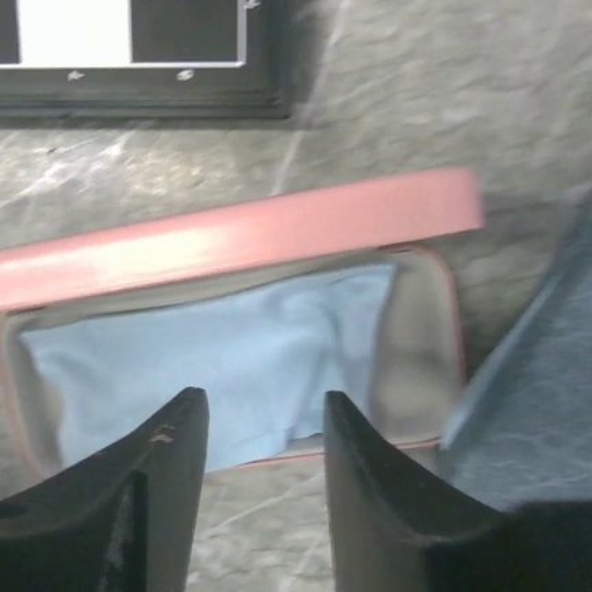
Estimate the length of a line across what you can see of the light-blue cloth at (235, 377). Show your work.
Physical size ≈ 12.3 cm
Opposite edges: (63, 412), (375, 349)
Size in the image = √((375 − 63)² + (412 − 349)²) = 318 px
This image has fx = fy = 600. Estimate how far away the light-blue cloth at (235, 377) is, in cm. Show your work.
Depth = focal length × physical size / size in the image = 600 × 12.3 / 318 = 23.2 cm
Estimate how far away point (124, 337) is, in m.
0.222
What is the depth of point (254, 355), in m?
0.214
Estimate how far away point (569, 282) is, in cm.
17.9
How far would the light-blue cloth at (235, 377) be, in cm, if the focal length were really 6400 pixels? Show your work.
Depth = focal length × physical size / size in the image = 6400 × 12.3 / 318 = 247.5 cm
